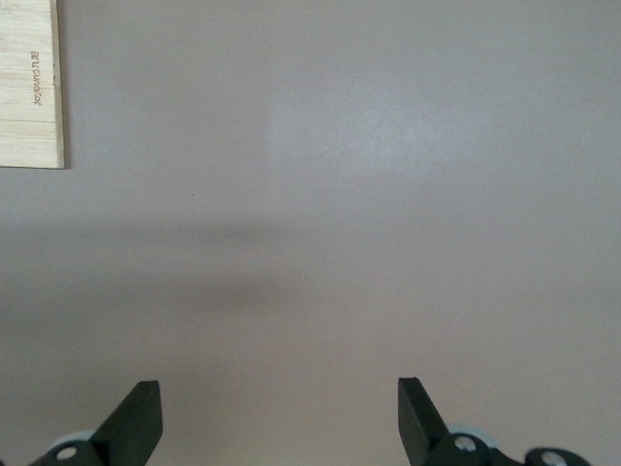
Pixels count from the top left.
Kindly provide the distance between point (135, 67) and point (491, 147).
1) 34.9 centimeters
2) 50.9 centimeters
2)
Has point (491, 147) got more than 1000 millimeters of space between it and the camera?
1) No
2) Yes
1)
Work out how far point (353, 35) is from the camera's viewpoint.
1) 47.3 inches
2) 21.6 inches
2)
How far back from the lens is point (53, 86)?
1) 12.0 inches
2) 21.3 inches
2)
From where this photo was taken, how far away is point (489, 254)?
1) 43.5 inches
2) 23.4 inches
2)
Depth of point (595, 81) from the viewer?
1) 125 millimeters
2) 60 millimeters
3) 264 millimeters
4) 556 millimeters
4)
